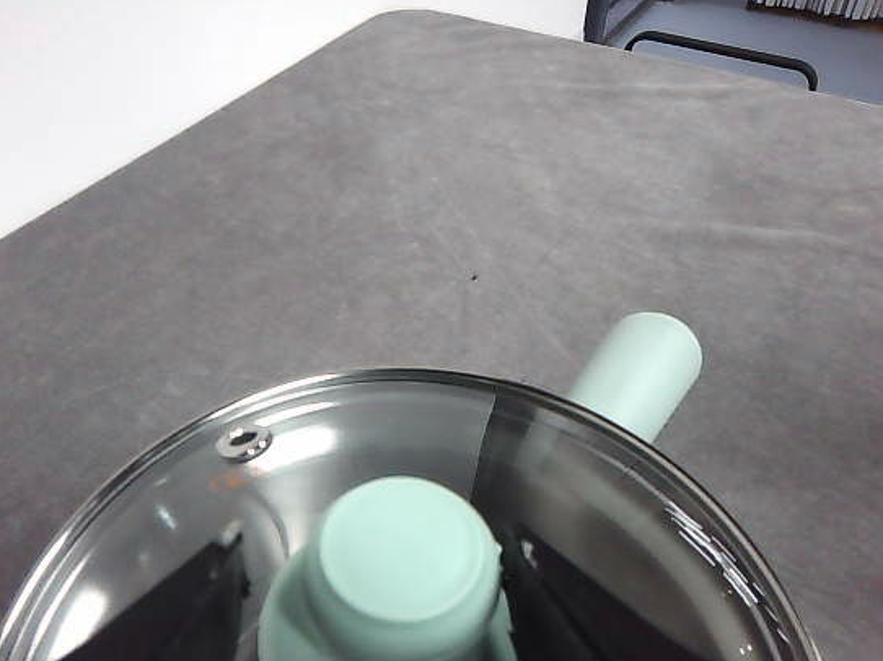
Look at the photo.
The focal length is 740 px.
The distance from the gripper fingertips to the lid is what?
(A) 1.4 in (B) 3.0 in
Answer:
B
